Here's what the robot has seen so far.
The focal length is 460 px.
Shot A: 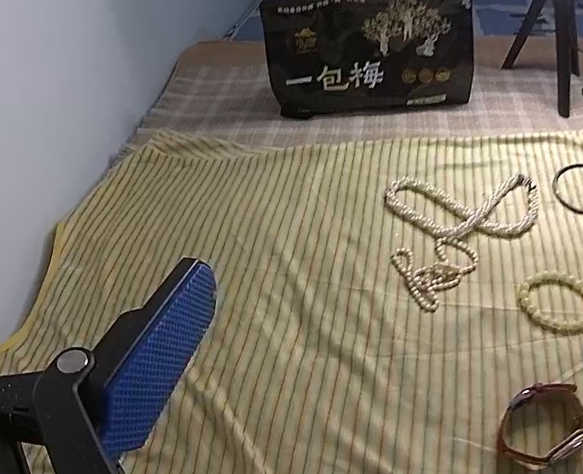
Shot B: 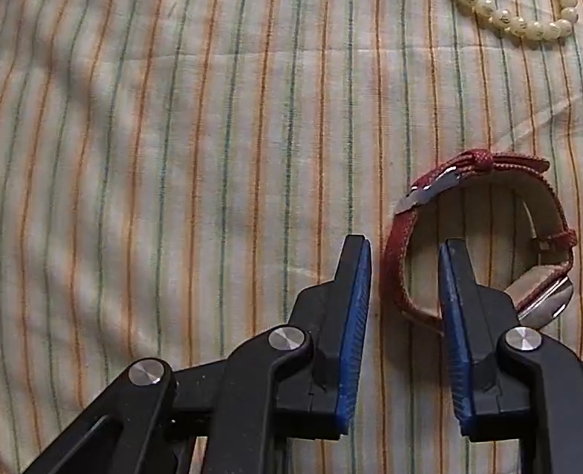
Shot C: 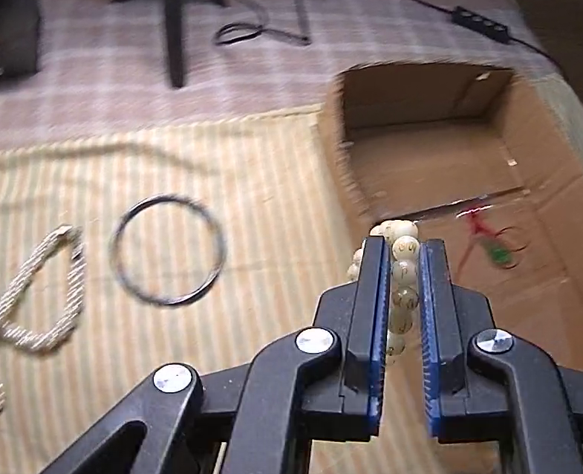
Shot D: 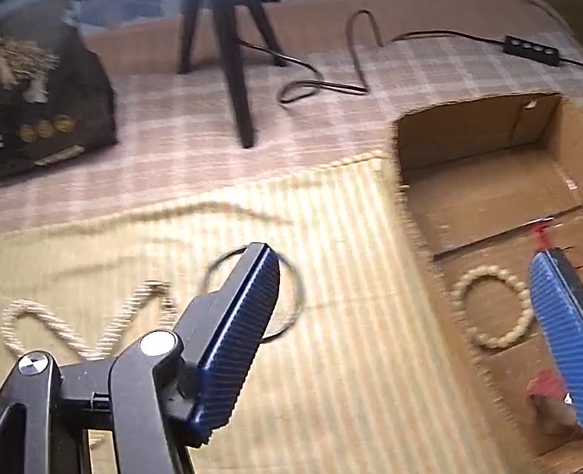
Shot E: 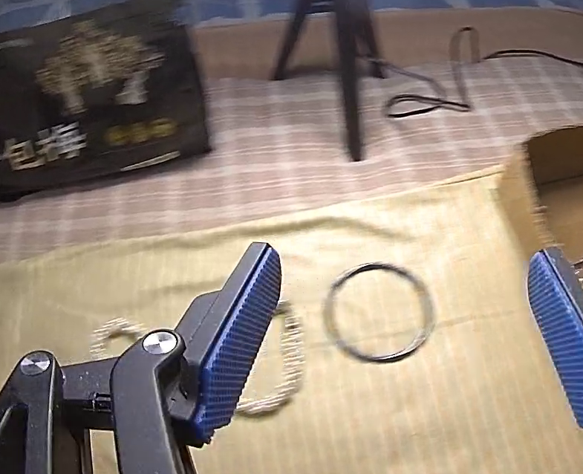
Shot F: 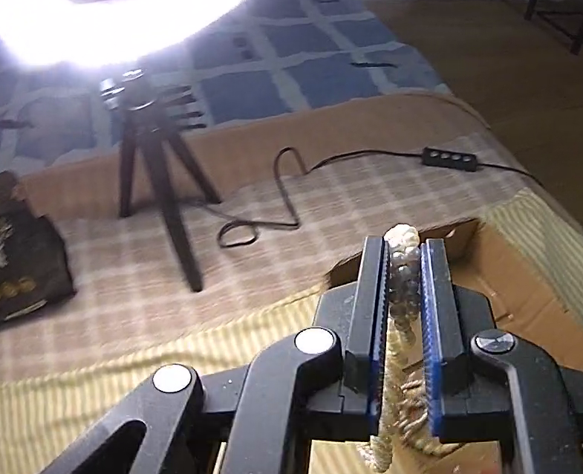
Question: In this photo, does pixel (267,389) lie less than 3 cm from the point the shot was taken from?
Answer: Nope

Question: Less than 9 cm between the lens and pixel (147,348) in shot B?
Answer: Nope

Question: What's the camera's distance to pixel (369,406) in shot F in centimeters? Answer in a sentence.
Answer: Pixel (369,406) in shot F appears at a camera distance of 7.4 cm.

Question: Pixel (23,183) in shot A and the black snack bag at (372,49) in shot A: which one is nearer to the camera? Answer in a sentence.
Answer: Comparing pixel (23,183) in shot A and the black snack bag at (372,49) in shot A, the smaller distance from the camera belongs to pixel (23,183) in shot A.

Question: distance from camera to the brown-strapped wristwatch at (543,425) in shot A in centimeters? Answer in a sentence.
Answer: From the look of it, the brown-strapped wristwatch at (543,425) in shot A is 25.7 cm from the camera.

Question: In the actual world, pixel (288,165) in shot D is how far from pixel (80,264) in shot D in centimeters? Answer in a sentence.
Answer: The 3D distance between pixel (288,165) in shot D and pixel (80,264) in shot D comes to 18.8 cm.

